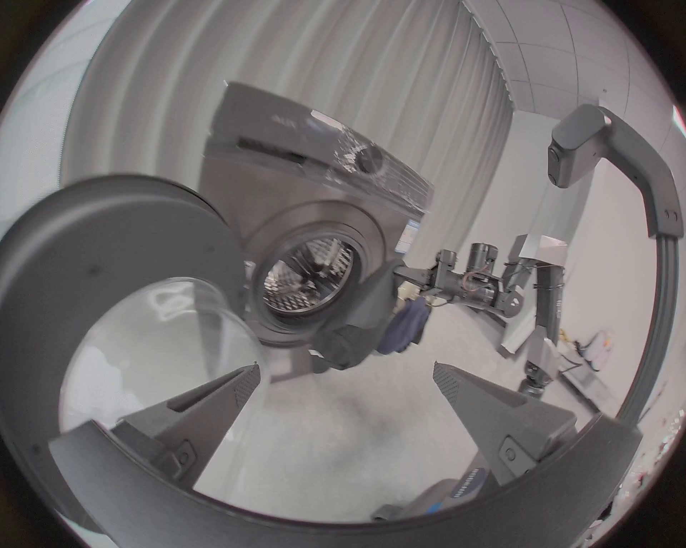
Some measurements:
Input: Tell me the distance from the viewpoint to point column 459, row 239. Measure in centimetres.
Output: 208.1 centimetres
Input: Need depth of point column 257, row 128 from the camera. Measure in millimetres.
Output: 217 millimetres
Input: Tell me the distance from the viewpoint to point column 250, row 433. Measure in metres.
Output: 0.440 metres
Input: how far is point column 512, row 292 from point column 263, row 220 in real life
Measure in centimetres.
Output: 51.5 centimetres
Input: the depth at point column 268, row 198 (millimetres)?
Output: 297 millimetres
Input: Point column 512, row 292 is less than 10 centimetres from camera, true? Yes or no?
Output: no
